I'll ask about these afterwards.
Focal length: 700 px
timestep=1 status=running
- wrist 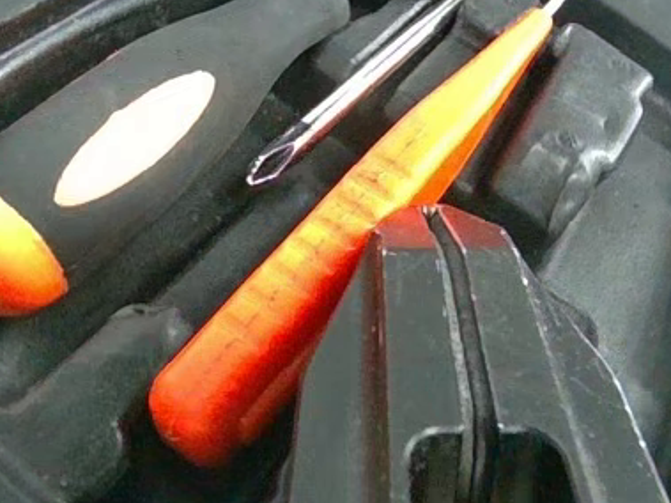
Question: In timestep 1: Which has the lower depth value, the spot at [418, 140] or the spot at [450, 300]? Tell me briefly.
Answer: Looks like the spot at [450, 300].

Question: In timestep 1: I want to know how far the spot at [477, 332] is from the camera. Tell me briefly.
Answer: It's about 6.6 centimetres away.

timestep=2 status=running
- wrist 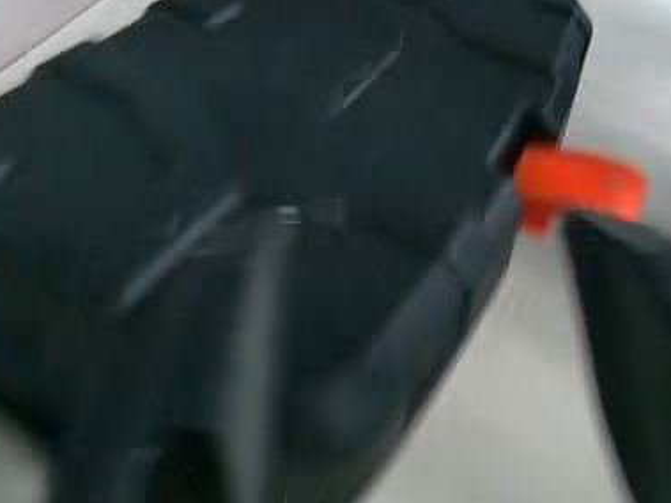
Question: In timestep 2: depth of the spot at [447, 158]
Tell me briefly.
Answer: Somewhere near 19.1 centimetres.

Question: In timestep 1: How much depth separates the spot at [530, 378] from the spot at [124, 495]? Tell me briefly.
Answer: Estimated 2.9 centimetres.

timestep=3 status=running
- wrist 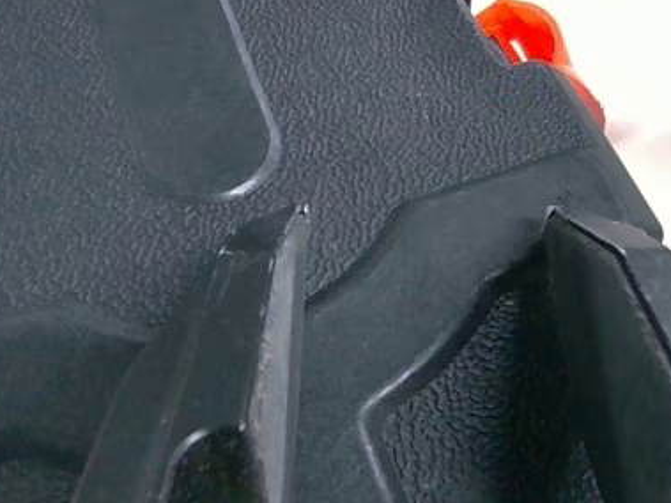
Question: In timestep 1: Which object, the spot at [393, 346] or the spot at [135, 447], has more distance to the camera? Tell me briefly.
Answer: Farther: the spot at [135, 447]

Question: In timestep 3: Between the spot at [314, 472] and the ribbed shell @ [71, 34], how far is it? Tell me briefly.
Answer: Straight line: 8.7 centimetres.

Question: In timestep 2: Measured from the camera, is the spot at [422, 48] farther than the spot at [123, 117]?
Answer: Yes

